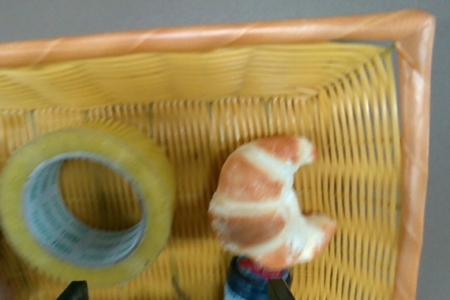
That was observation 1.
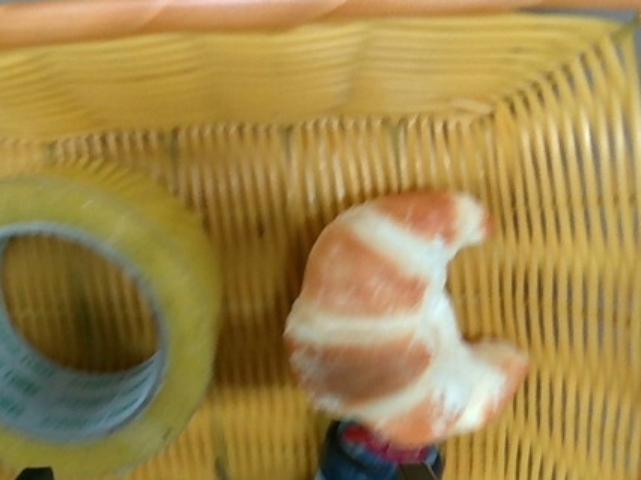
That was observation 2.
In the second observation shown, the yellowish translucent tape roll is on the left.
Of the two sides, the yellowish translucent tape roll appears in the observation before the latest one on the left.
